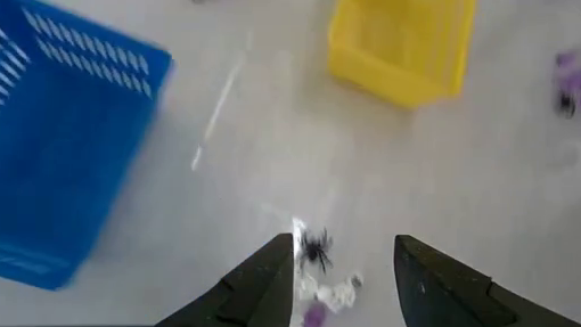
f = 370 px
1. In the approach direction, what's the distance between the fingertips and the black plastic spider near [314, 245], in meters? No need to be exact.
approx. 0.16 meters
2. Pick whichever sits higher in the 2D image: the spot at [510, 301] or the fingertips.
the fingertips
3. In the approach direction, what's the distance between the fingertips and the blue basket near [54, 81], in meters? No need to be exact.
approx. 0.17 meters
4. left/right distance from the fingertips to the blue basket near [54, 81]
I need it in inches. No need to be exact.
left 8 inches
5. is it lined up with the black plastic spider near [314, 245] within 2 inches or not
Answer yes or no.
no
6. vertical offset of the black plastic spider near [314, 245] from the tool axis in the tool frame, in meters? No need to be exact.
down 0.09 meters
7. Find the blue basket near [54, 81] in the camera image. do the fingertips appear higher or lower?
lower
